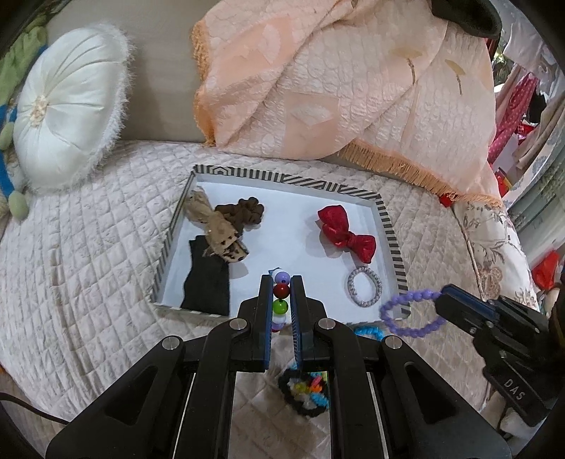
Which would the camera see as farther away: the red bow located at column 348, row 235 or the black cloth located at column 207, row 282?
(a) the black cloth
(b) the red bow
(b) the red bow
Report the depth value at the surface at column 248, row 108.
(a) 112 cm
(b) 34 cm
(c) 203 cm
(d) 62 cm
(b) 34 cm
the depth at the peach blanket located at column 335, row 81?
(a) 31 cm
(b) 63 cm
(a) 31 cm
